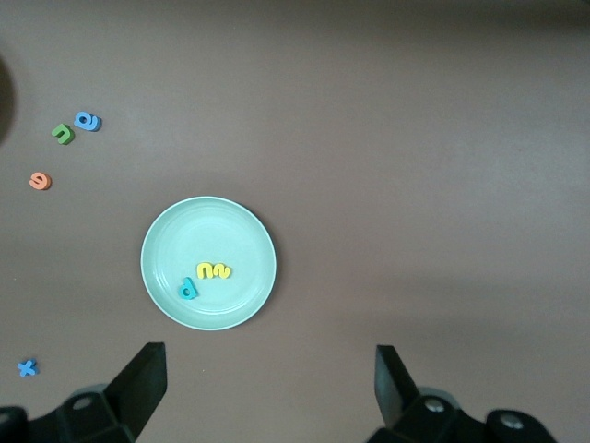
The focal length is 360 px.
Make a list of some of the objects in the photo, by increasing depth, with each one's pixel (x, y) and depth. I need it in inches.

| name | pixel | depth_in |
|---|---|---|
| blue letter | [84, 120] | 20.8 |
| orange letter | [40, 180] | 20.9 |
| yellow letter | [219, 269] | 21.0 |
| turquoise plate | [191, 232] | 21.1 |
| blue letter | [188, 291] | 21.2 |

